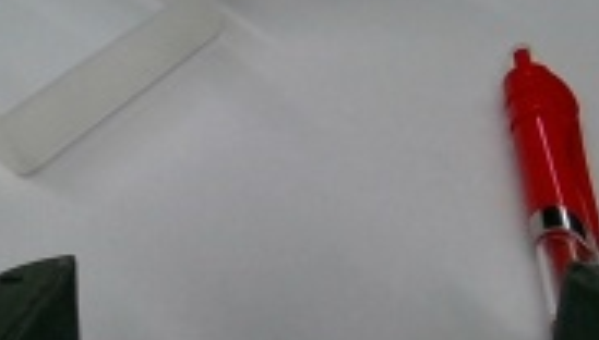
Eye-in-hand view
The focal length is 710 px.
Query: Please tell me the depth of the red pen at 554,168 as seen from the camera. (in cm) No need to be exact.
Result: 16 centimeters
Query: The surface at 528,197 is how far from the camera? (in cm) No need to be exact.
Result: 16 centimeters
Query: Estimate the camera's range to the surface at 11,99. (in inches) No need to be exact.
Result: 7 inches
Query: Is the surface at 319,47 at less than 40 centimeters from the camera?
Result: yes
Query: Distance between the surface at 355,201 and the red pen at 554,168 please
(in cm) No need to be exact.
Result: 4 centimeters
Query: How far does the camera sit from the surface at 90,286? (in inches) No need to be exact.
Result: 6 inches
